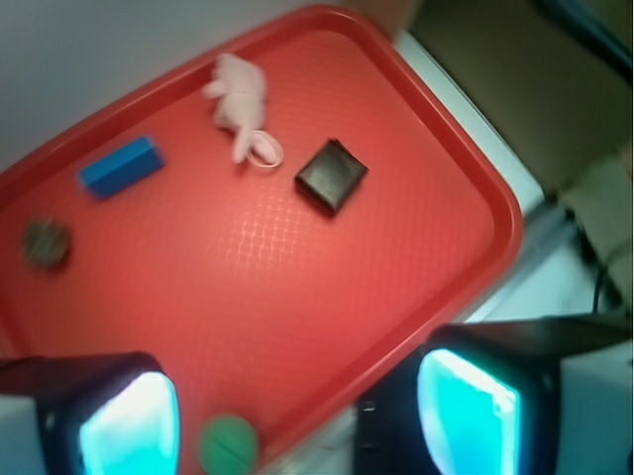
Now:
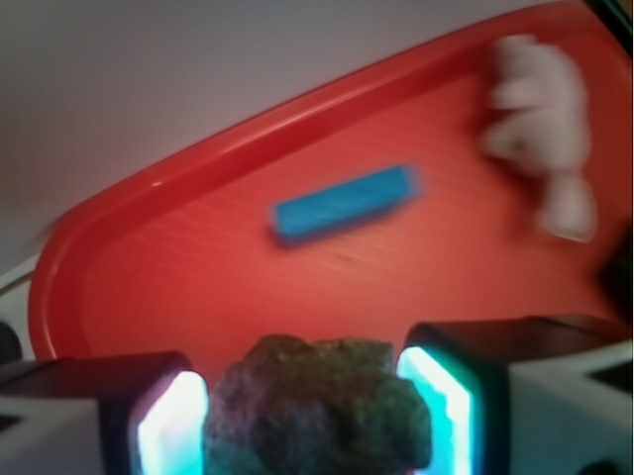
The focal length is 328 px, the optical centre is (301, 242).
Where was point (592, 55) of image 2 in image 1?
[358, 34]
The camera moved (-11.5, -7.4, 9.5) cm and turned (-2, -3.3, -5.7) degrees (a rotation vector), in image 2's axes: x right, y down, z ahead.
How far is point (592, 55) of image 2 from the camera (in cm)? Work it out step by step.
Match in image 1: (358, 34)
Lens distortion: too large to triangulate
Depth by eye ≈ 20.4 cm
